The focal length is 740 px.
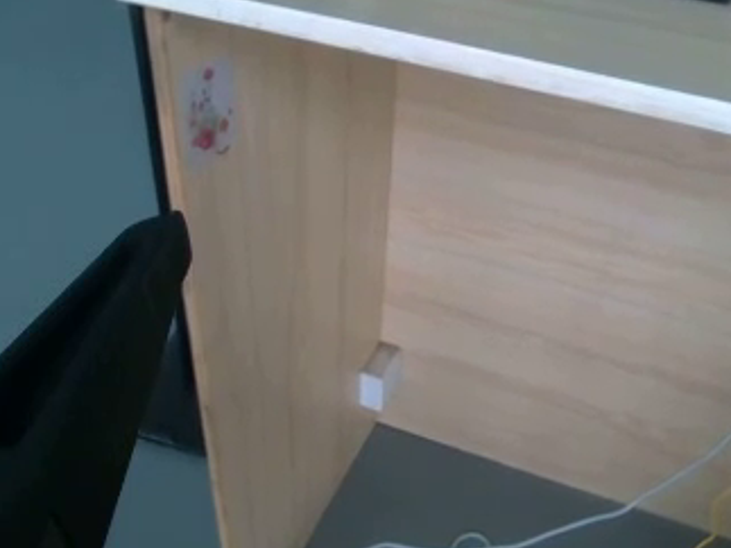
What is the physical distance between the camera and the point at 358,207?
3.272 ft

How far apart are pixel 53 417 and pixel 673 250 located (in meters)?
0.978

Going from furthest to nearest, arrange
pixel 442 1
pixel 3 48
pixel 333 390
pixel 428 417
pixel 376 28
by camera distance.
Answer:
1. pixel 3 48
2. pixel 428 417
3. pixel 333 390
4. pixel 442 1
5. pixel 376 28

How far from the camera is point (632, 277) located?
1.006 metres

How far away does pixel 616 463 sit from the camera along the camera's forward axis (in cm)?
122.5

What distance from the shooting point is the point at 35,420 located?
87 millimetres

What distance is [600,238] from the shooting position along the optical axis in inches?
38.92

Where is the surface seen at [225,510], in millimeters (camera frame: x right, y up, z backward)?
(-182, -311, -980)

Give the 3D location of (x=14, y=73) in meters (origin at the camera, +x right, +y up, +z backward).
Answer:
(-1.185, 0.675, -2.583)

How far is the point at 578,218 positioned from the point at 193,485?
33.28 inches

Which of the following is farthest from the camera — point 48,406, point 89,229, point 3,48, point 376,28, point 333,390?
point 3,48

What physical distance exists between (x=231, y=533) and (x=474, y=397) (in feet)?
1.539

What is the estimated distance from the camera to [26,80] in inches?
100.68

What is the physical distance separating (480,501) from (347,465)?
0.242 m

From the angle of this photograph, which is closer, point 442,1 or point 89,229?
point 442,1

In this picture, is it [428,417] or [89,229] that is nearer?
[428,417]

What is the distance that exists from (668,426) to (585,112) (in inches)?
21.47

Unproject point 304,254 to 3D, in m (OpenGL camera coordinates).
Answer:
(-0.074, 0.020, -0.910)

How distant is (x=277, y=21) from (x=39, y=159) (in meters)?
1.988

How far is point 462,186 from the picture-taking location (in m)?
1.022

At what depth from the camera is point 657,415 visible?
1128 millimetres

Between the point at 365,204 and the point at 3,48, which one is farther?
the point at 3,48

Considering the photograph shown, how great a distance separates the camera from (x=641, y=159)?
898 mm
